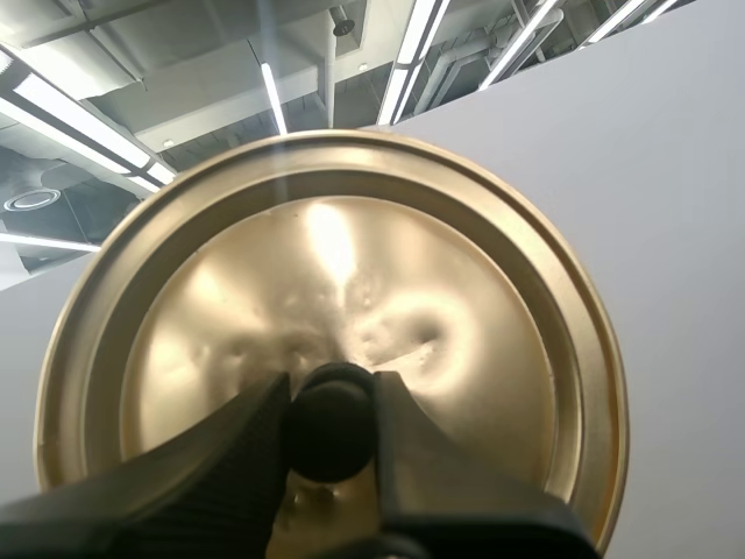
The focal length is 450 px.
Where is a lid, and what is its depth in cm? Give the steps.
Position in the image: (304, 250)
Opposite edges: (73, 295), (619, 355)
Span in the image = √((619 − 73)² + (355 − 295)²) = 549 px
True span ≈ 15.9 cm
Distance = focal length × true span ÷ span in the image = 450 × 15.9 ÷ 549 = 13.0 cm
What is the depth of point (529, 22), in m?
2.530
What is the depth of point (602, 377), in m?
0.130
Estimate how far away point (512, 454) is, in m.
0.137
